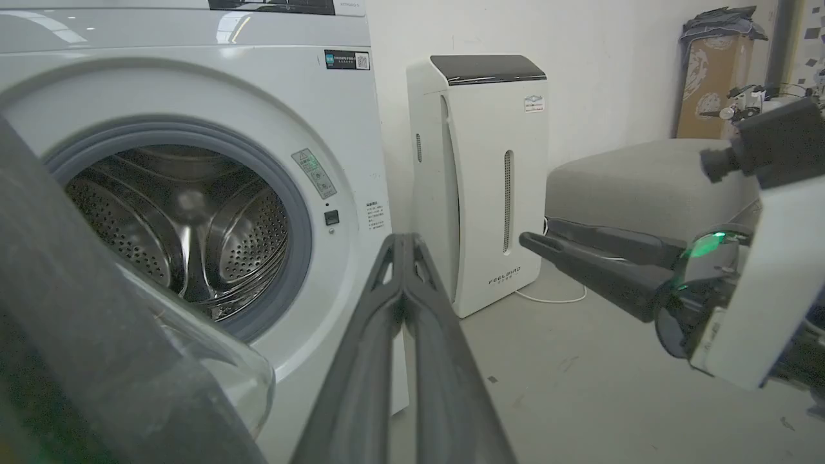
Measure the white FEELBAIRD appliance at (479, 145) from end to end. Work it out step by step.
Real size ≈ 73.1 cm
Edge pixels: (476, 55), (486, 305)
Apparent size = √((486 − 476)² + (305 − 55)²) = 250 px
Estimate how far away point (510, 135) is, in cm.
84.8
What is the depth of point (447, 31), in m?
1.083
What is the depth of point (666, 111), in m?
1.848
